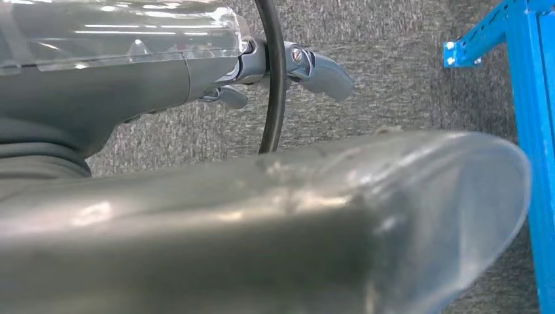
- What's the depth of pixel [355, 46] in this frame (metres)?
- 0.564 m
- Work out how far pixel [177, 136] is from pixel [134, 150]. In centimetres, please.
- 9.1 cm
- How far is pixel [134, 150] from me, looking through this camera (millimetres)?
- 553 mm
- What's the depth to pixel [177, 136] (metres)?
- 0.549 m
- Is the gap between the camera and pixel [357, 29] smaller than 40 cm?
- No
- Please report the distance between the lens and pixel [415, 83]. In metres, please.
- 0.548 m
